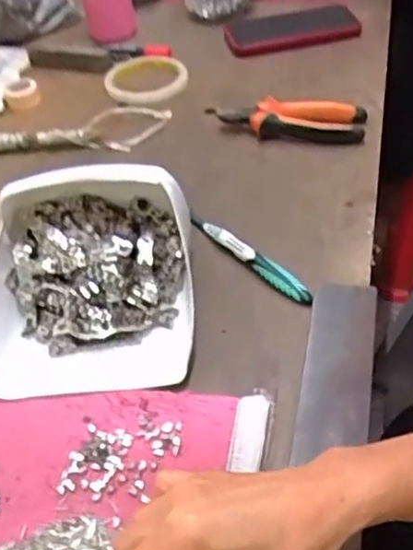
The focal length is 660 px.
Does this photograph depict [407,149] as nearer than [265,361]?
No

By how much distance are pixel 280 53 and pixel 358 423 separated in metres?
0.54

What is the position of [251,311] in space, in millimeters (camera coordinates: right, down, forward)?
(36, 30, 529)

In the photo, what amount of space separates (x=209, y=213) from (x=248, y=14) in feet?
1.50

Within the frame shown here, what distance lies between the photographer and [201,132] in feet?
2.40

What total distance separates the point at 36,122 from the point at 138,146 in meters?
0.16

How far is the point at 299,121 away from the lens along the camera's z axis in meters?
0.69

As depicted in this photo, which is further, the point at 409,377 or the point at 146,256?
the point at 409,377

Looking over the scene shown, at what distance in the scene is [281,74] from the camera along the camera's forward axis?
80.9cm

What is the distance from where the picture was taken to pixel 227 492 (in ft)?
1.06

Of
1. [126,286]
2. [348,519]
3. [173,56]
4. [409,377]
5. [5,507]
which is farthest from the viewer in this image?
[409,377]

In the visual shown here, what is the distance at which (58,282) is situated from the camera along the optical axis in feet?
1.69

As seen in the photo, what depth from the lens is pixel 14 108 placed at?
31.45 inches

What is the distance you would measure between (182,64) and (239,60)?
0.231 feet

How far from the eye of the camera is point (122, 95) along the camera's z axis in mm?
794

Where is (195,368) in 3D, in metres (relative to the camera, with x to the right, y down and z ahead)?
(-0.007, 0.069, 0.480)

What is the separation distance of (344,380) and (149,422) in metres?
0.14

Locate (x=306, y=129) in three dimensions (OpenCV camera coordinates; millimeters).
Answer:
(105, -150, 695)

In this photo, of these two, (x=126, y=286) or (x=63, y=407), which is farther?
(x=126, y=286)

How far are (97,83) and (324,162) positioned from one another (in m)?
0.33

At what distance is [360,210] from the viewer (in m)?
0.60

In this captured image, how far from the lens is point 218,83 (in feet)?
2.60

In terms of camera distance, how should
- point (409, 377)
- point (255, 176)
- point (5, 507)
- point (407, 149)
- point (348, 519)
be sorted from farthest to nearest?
point (407, 149) > point (409, 377) > point (255, 176) > point (5, 507) > point (348, 519)
